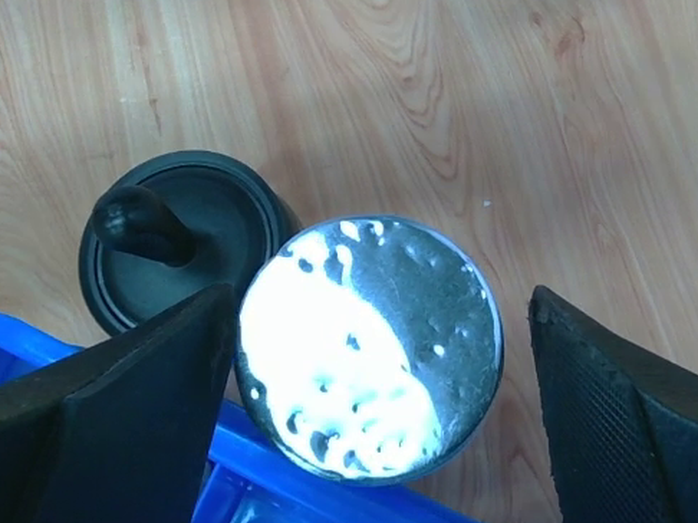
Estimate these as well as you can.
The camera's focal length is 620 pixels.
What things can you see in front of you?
I can see a round object with a shiny silver top, a round black object with a knob, and part of a blue plastic container on a wood-grain surface.
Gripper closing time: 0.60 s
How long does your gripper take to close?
0.60 s
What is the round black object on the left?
It looks like a black lid or disc with a knob handle sticking up from it.
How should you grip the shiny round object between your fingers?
Gently, by its opposite sides.
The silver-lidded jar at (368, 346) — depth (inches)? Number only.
5.0
